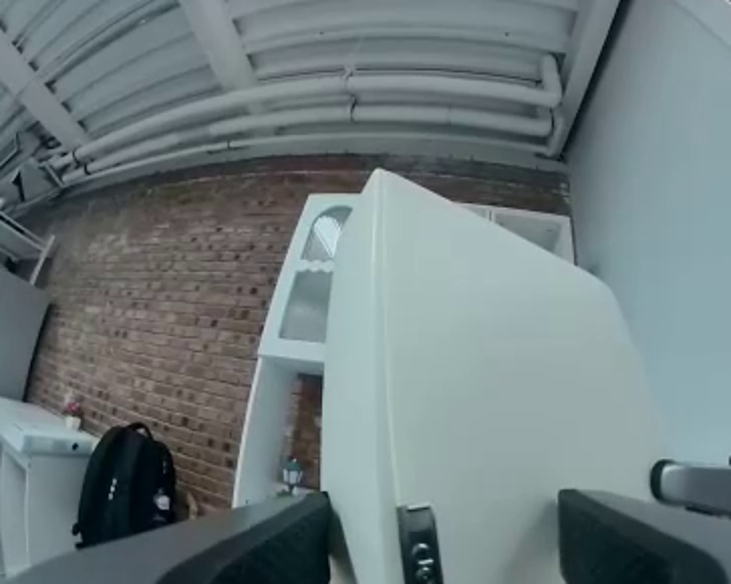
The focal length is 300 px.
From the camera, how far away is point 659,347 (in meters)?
0.601

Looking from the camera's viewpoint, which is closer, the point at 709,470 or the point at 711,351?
the point at 709,470

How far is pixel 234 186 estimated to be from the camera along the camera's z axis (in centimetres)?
196.7

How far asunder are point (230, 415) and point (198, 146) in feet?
5.816

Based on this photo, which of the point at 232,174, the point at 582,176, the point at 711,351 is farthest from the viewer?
the point at 232,174

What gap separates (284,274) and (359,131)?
1.031m

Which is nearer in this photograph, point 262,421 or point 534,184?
point 262,421

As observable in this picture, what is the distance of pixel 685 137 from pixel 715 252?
39.9 centimetres

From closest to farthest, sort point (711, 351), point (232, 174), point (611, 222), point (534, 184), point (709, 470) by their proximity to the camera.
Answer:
point (709, 470) → point (711, 351) → point (611, 222) → point (534, 184) → point (232, 174)

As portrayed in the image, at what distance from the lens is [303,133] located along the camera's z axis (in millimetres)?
1792

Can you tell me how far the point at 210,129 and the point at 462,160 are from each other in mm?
1551

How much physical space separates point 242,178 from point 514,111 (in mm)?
1647

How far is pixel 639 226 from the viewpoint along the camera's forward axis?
784 mm

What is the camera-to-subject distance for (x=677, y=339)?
1.752 feet

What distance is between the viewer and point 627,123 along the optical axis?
0.879 m

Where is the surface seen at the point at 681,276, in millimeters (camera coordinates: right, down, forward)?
(842, -79, 553)

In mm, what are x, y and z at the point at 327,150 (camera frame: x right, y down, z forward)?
(-257, -871, 1882)

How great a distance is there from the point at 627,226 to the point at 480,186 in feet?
2.687

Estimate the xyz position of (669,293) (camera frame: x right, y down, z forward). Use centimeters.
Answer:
(84.6, -3.1, 59.5)

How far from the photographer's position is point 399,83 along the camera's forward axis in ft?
4.405

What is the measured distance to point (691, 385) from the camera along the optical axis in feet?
1.477

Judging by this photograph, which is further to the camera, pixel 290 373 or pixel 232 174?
pixel 232 174

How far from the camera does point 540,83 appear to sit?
4.358 ft
